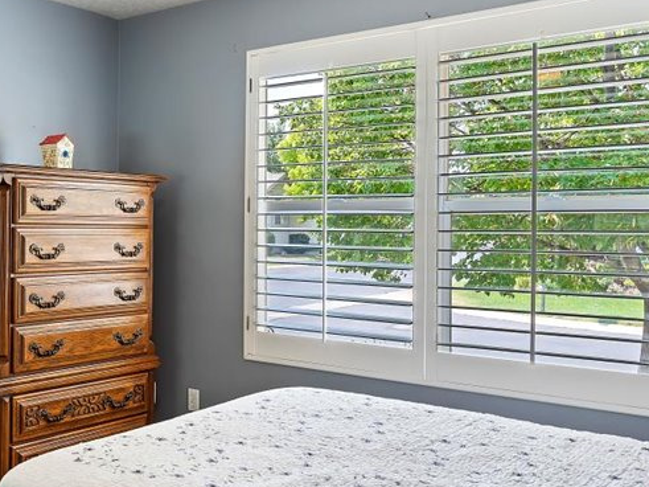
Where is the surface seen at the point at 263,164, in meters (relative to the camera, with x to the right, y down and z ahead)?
(-0.33, -0.41, 4.16)

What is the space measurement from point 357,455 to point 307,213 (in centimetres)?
189

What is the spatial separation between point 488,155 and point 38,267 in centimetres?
205

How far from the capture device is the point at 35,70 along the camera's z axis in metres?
4.10

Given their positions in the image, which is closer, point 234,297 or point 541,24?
point 541,24

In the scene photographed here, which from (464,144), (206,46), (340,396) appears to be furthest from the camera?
(206,46)

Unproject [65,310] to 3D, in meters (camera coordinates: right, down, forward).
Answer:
(-1.25, 0.33, 3.66)

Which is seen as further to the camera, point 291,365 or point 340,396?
point 291,365

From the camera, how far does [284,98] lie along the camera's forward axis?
13.5 feet

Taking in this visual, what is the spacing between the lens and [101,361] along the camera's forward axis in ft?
12.7

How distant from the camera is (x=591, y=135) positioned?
3406 mm

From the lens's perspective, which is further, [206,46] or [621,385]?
[206,46]

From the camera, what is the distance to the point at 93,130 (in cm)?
452

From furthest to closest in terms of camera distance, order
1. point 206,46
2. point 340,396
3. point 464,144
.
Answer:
point 206,46
point 464,144
point 340,396

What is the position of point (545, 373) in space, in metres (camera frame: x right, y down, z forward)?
(0.85, 0.53, 3.52)

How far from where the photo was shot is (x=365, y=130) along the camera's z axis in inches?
153

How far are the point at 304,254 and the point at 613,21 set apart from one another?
1.65 metres

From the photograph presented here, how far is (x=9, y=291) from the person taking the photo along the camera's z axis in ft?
11.1

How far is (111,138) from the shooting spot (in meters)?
4.67

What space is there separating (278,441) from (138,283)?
197 cm

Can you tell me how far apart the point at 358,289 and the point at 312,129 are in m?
0.84

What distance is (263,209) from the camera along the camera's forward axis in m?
4.17

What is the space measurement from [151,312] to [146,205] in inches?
23.8
